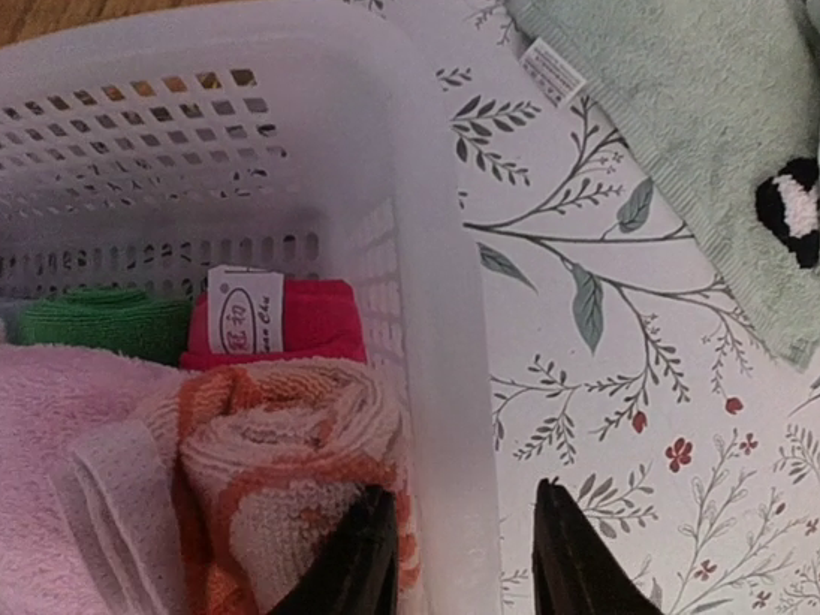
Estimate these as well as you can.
Suppose the image is cut in two down the middle and only the right piece is saved. Is the part of the orange towel at (259,496) in the saved piece?
Answer:
No.
Taking min over x of the image's centre point and the pale mint green towel at (693,92), which would be picked, the object or the centre?
Answer:
The centre.
